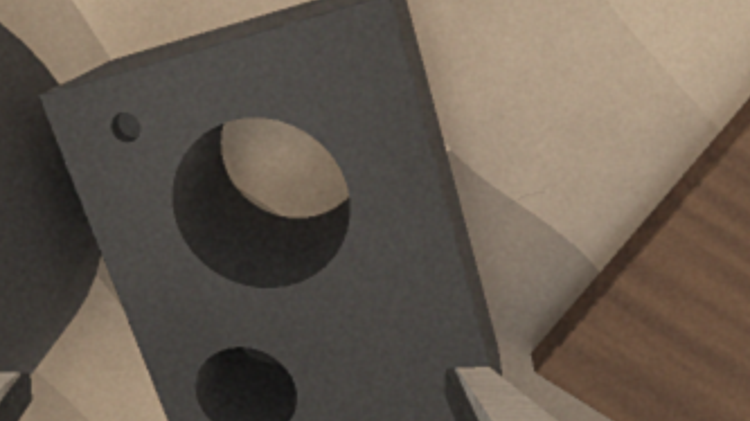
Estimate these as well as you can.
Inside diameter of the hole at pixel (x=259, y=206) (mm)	41
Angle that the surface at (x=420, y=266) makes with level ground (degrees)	0
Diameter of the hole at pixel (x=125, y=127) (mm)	7
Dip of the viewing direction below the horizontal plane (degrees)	68
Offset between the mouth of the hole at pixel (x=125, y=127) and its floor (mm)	4
